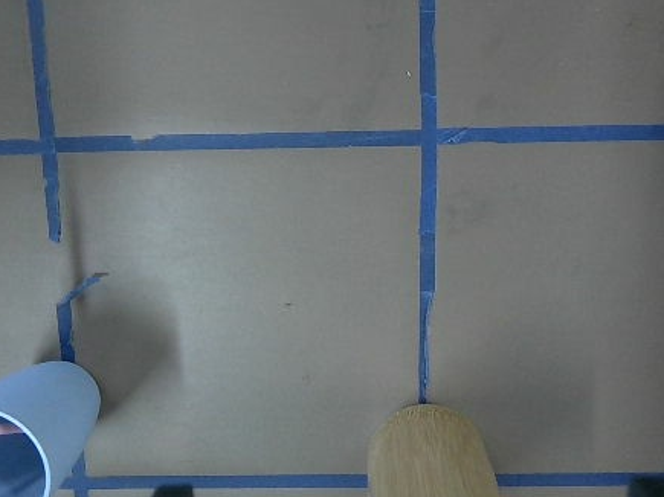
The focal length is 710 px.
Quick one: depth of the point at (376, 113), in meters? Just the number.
0.449
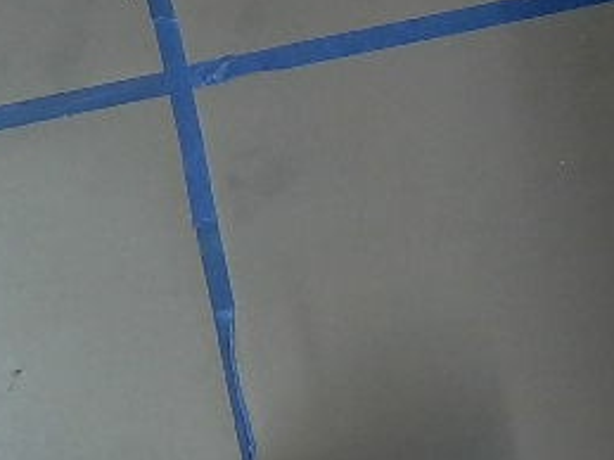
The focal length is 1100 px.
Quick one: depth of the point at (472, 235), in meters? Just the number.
0.486
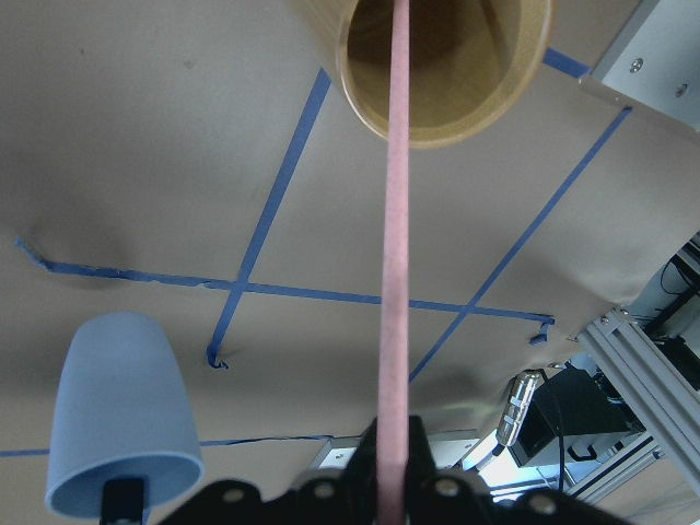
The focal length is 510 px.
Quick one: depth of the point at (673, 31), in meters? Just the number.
0.350
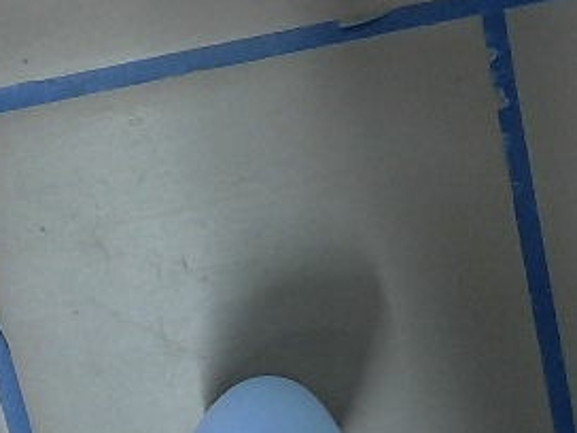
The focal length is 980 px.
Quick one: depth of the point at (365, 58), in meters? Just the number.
0.371
